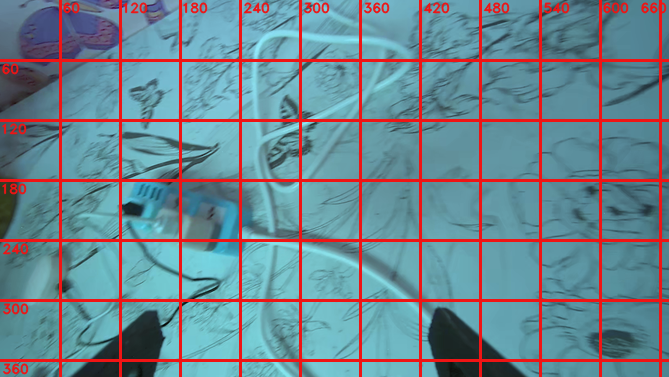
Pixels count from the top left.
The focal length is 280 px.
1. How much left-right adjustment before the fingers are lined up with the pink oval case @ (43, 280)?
left by 13.1 inches
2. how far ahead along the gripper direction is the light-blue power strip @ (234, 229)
6.2 inches
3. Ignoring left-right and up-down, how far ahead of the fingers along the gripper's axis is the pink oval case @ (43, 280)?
7.9 inches
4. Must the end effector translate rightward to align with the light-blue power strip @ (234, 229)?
no
